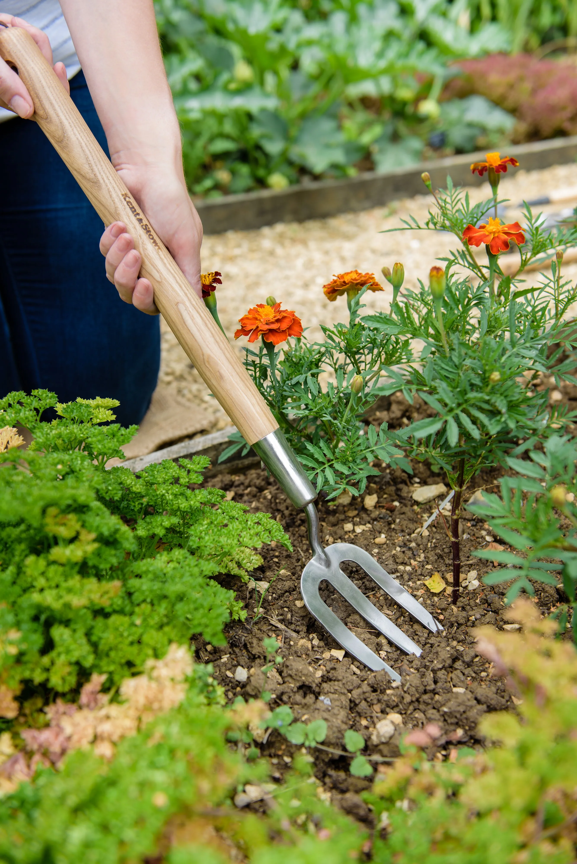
- the fork tine at column 383, row 582 size along longest axis: 10 centimetres
- the metal fork head at column 356, row 597 depth from viewpoint: 67 centimetres
- the fork tine at column 383, row 582 camera depth: 68 centimetres
